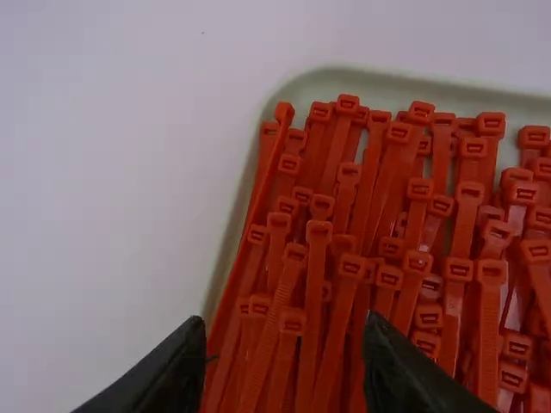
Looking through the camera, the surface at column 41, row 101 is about 7 inches away.
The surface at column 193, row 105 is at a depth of 7 inches.
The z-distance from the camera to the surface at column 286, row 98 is 6 inches.
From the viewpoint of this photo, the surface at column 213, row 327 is 5 inches away.
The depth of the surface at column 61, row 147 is 7 inches.
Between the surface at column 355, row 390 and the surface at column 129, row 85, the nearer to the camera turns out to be the surface at column 355, row 390.
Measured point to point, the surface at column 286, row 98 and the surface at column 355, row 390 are 5 inches apart.
